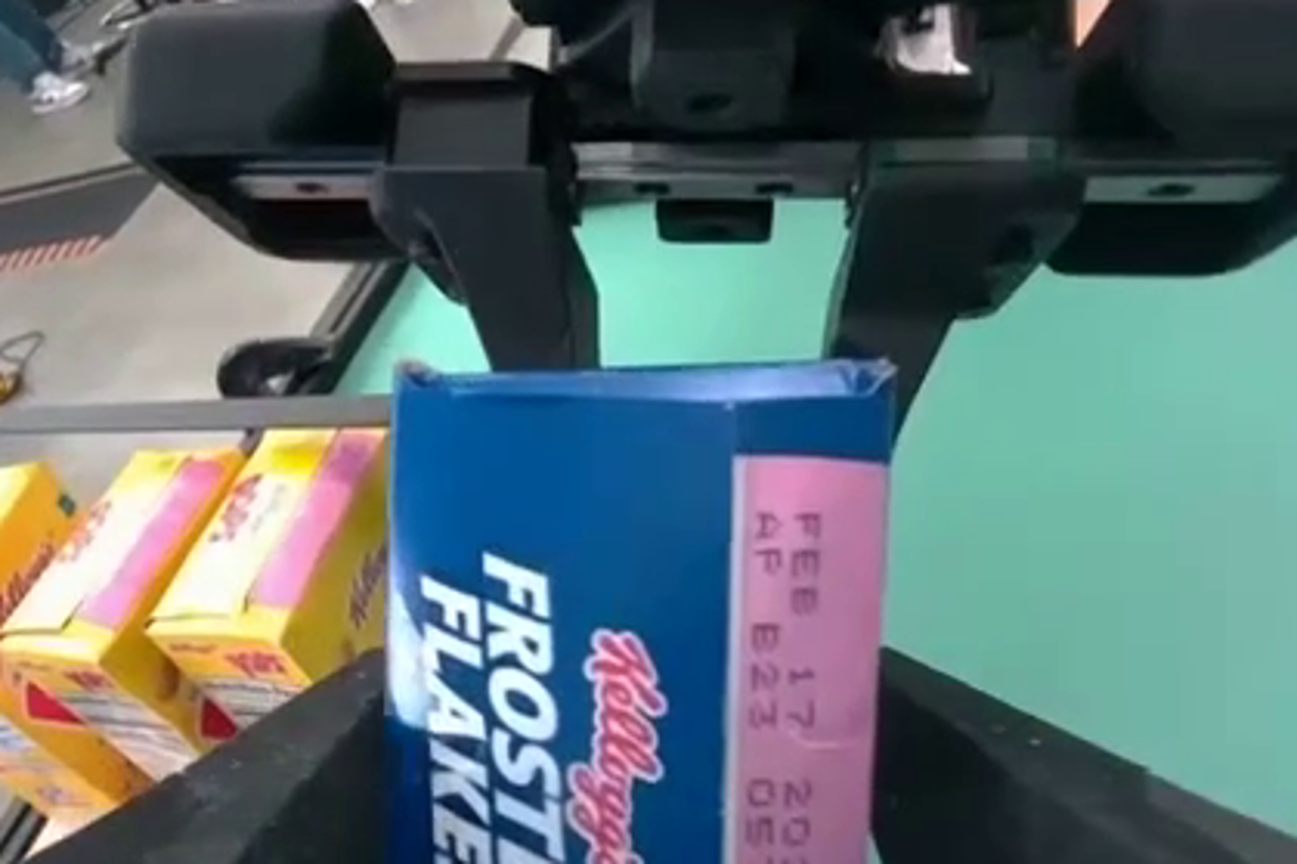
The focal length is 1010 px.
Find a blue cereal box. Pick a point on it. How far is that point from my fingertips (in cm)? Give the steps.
Where the fingertips would meet: at (634, 689), depth ≈ 11.0 cm
Blue cereal box: at (639, 534), depth ≈ 7.9 cm
Forward = object depth − fingertip depth = 7.9 − 11.0 = -3.1 cm
Right of the fingertips ≈ -0.2 cm
Down from the fingertips ≈ -1.7 cm
Straight-line distance = √(forward² + right² + down²) = √((-3.1)² + (-0.2)² + (-1.7)²) = 3.5 cm
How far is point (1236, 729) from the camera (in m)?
0.295
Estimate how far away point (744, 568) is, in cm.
7.7
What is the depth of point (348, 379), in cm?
59.0
